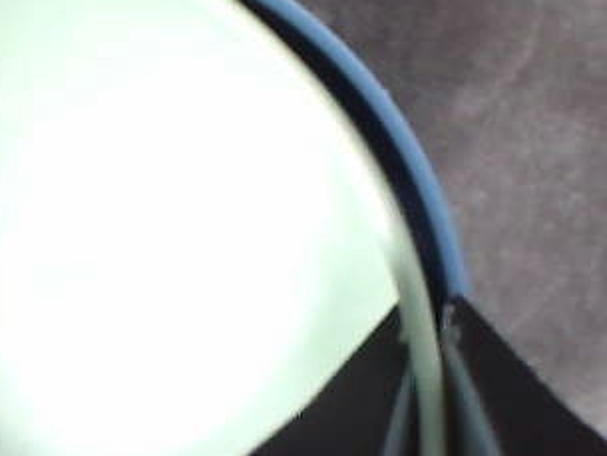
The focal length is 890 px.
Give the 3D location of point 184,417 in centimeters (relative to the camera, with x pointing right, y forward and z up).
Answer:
(-2.1, 17.3, -3.4)

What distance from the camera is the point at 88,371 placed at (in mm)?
176

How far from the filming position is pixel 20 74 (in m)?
0.159

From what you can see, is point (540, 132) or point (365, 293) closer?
point (365, 293)

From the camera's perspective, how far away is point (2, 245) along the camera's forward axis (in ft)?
0.571

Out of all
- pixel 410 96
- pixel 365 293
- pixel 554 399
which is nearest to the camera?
pixel 554 399

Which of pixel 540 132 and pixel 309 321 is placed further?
pixel 540 132

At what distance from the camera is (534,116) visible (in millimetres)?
184

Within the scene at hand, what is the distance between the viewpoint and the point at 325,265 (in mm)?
156

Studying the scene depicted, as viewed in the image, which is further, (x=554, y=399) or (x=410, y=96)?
(x=410, y=96)

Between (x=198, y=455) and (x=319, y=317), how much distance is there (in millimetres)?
36

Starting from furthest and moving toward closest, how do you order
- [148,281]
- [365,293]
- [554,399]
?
[148,281] → [365,293] → [554,399]

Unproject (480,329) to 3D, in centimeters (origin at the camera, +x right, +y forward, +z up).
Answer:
(2.4, 12.0, -1.4)

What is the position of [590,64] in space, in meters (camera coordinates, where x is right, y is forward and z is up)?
(0.060, 0.180, 0.034)

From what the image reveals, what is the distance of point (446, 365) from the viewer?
11.1 centimetres

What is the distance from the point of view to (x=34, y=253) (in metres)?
0.174

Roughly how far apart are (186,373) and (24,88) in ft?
0.190

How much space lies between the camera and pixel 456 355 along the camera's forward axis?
0.111m

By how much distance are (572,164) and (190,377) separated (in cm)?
8.7

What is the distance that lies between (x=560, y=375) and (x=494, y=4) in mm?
80

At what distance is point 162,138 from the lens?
160mm

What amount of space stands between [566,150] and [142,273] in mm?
88
